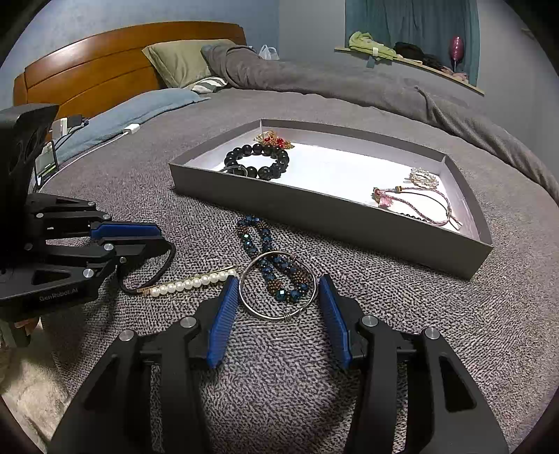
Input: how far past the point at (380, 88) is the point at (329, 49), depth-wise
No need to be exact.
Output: Around 1018 mm deeper.
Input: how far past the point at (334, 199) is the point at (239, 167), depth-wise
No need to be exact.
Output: Around 93 mm deeper.
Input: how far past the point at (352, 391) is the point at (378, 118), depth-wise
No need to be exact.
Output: Around 404 mm deeper.
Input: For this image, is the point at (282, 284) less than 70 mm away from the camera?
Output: no
